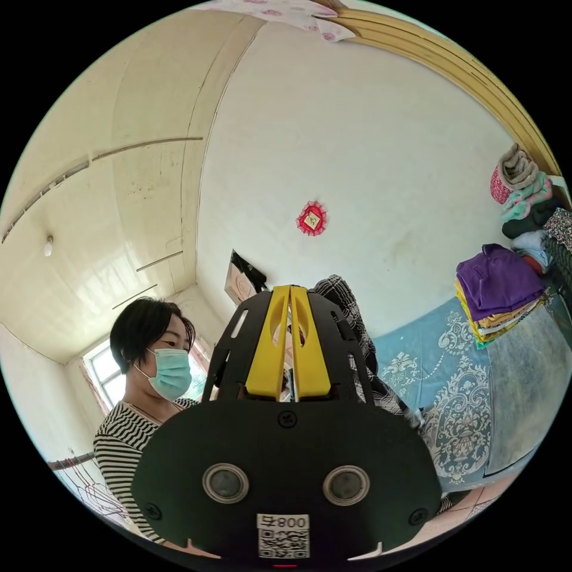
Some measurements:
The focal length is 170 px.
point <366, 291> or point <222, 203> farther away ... Point <222, 203>.
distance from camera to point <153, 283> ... 8.3 feet.
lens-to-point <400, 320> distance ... 3.7 feet.
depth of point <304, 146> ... 3.0 feet.
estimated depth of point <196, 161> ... 4.8 feet.
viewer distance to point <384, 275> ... 3.5 feet.
